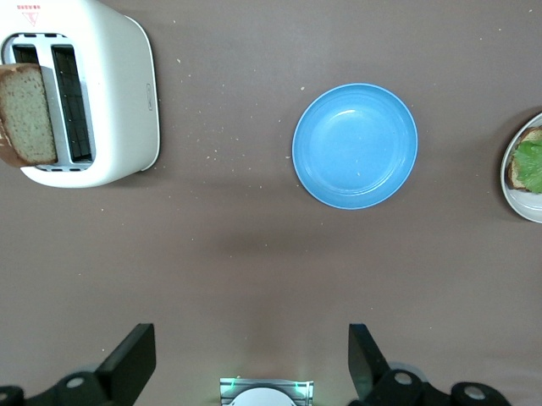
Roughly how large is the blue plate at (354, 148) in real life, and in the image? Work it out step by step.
Real span: about 19.7 cm
Edges: (292, 146), (417, 146)
Span in the image = 417 - 292 = 125 px
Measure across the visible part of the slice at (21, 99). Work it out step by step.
Real span: about 10.4 cm
Edges: (18, 63), (29, 165)
Span in the image = sqrt((29 - 18)^2 + (165 - 63)^2) = 103 px
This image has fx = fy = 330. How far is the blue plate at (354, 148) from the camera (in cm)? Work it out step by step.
Depth = focal length * real span / span in the image = 330 * 19.7 / 125 = 52.0 cm
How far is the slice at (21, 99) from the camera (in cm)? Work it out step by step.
Depth = focal length * real span / span in the image = 330 * 10.4 / 103 = 33.3 cm
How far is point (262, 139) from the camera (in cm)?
53.9
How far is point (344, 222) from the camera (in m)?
0.579
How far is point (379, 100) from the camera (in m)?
0.506
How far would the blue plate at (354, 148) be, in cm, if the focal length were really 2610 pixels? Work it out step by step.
Depth = focal length * real span / span in the image = 2610 * 19.7 / 125 = 411.3 cm
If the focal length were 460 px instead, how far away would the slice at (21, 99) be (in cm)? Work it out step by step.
Depth = focal length * real span / span in the image = 460 * 10.4 / 103 = 46.4 cm
